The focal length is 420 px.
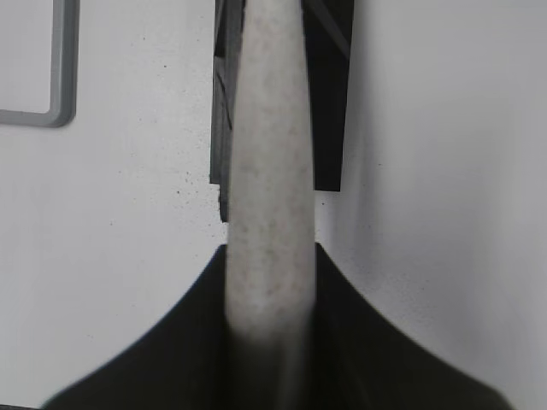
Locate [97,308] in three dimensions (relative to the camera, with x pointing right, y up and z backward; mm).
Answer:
(-114, -77, -272)

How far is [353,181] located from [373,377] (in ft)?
0.640

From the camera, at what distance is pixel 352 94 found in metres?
0.245

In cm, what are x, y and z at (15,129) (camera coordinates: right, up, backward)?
(-16.0, 3.7, -26.1)

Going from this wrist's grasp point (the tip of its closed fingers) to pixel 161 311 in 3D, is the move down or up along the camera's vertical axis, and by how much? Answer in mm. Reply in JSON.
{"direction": "down", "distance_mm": 53}

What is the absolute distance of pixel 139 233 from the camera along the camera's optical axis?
10.38 inches

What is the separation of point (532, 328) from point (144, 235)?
0.243m

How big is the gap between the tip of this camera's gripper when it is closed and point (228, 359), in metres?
0.036

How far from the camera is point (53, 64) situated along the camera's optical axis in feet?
0.819

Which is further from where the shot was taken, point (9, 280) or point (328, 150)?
point (9, 280)

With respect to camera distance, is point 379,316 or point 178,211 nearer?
point 379,316

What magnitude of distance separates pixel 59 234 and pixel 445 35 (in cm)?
26.1

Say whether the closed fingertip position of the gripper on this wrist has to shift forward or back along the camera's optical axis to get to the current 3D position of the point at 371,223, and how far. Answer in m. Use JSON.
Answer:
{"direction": "forward", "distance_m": 0.132}

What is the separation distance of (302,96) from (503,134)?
0.660ft

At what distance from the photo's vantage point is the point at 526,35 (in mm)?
234

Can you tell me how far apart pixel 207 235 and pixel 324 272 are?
0.172m

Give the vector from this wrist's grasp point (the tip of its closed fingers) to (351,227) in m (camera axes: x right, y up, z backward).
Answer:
(0.048, 0.002, -0.133)

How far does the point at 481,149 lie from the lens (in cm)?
24.4

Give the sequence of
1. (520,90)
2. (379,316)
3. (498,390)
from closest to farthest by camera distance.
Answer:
(379,316), (520,90), (498,390)

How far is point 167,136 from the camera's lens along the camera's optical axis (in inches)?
10.06

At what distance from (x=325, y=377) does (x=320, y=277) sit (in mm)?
24

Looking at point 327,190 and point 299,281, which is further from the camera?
point 327,190

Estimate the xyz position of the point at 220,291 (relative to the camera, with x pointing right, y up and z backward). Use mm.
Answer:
(-12, -22, -90)

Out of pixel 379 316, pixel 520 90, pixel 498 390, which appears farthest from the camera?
pixel 498 390

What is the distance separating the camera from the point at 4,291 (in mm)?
274

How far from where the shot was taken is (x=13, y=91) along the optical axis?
0.832 ft

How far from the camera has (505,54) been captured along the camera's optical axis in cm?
23.6
